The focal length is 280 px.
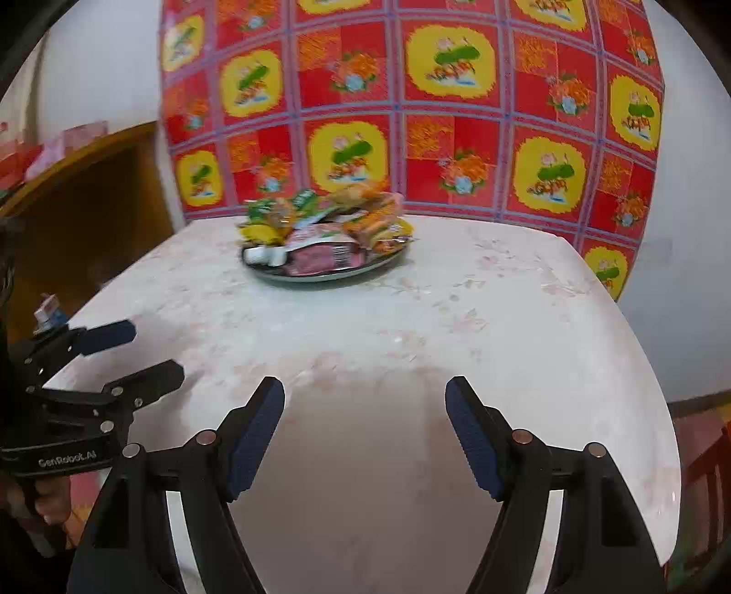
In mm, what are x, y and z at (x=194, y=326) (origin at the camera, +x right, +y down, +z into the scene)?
(-142, 16, 201)

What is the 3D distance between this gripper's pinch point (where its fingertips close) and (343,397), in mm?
27

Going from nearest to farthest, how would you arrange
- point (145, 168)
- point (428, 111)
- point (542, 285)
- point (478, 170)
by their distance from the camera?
point (542, 285) → point (428, 111) → point (478, 170) → point (145, 168)

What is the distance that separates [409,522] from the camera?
3.61 inches

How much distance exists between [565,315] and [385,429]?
0.165 m

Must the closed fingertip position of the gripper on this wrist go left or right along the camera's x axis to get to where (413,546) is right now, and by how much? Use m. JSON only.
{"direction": "right", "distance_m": 0.018}

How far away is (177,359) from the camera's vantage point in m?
0.171

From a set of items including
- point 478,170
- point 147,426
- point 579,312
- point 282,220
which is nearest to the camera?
point 147,426

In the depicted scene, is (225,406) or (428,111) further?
(428,111)

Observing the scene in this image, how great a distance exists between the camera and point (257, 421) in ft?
0.280

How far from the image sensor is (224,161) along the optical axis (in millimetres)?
395

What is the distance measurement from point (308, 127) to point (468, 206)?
0.260m

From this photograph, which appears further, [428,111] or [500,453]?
[428,111]

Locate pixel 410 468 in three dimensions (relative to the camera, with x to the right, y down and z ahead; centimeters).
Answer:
(2.1, 7.5, 11.3)

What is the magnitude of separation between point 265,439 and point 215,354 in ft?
0.367

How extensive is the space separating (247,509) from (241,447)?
60mm

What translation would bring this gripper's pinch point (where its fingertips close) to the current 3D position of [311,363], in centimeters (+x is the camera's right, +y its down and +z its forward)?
(-3.5, -0.1, 3.9)

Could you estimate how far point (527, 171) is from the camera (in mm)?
310

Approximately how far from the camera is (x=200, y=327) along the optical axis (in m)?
0.200

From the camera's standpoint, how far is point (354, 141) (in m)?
0.346

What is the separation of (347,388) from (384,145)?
0.329 metres

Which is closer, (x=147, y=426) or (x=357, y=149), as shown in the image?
(x=147, y=426)

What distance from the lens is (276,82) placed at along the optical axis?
11.79 inches

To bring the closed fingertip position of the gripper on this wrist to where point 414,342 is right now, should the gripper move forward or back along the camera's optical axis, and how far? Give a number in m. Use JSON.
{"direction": "forward", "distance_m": 0.050}

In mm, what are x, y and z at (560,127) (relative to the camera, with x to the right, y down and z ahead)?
(263, -243, 252)

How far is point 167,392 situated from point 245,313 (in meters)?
0.097

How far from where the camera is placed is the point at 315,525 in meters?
0.092
